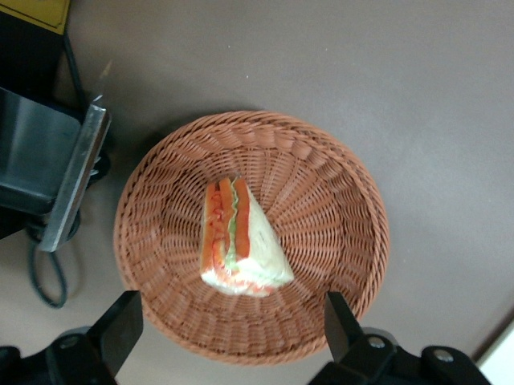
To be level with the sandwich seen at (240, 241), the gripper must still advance ten centimetres.
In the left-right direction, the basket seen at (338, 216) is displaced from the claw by eleven centimetres right.
